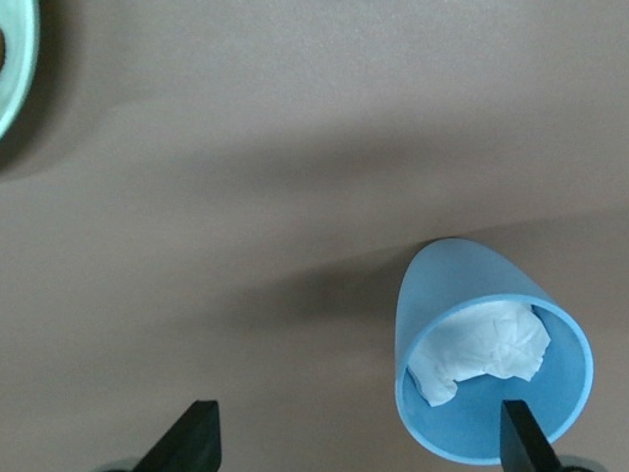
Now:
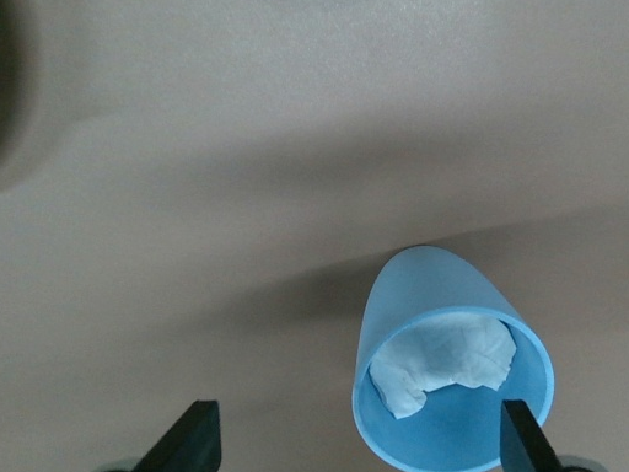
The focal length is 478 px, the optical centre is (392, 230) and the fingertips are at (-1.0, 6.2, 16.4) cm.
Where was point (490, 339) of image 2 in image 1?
[522, 331]
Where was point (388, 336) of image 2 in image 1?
[425, 326]
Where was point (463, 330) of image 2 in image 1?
[496, 321]
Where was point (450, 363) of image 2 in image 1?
[481, 354]
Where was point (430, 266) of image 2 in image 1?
[462, 257]
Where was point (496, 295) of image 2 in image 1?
[532, 285]
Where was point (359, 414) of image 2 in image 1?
[402, 402]
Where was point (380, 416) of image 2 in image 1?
[417, 403]
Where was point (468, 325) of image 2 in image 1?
[501, 316]
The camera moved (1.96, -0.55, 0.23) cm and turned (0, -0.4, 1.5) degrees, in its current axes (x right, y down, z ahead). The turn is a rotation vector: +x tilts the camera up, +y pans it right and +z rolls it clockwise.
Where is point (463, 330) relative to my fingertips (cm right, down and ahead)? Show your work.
Same point in image 1: (496, 321)
Lens distortion: small
Without the rotation = (496, 321) rotated by (0, 0.4, -1.5) degrees = (502, 318)
Shift in x = 502 - 463 = 39 px
Pixels from centre = 502 - 392 = 110 px
Depth = (focal length * move right - pixels from centre * move ahead) / shift = (478 * 1.96 - 110 * 0.23) / 39 = (936.88 - 25.3) / 39 = 911.58 / 39 = 23.4 cm
Right of the camera = (x - centre x) * depth / focal length = (463 - 392) * 23.4 / 478 = 3.5 cm
Down from the camera = (y - centre y) * depth / focal length = (330 - 230) * 23.4 / 478 = 4.9 cm
From the fingertips = (right, down, depth) - fingertips = (3.5, 4.9, 23.4) - (-1.0, 6.2, 16.4) = (4.5, -1.3, 7.0) cm
Between the fingers? no
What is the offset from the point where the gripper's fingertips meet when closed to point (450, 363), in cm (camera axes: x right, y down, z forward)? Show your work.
Same point in image 1: (481, 354)
Lens distortion: small
Without the rotation = (481, 354) rotated by (0, 0.4, -1.5) degrees = (488, 352)
Shift in x = 488 - 450 = 38 px
Pixels from centre = 488 - 392 = 96 px
Depth = (focal length * move right - pixels from centre * move ahead) / shift = (478 * 1.96 - 96 * 0.23) / 38 = (936.88 - 22.08) / 38 = 914.8 / 38 = 24.1 cm
Right of the camera = (x - centre x) * depth / focal length = (450 - 392) * 24.1 / 478 = 2.9 cm
Down from the camera = (y - centre y) * depth / focal length = (363 - 230) * 24.1 / 478 = 6.7 cm
From the fingertips = (right, down, depth) - fingertips = (2.9, 6.7, 24.1) - (-1.0, 6.2, 16.4) = (3.9, 0.5, 7.7) cm
Between the fingers? no
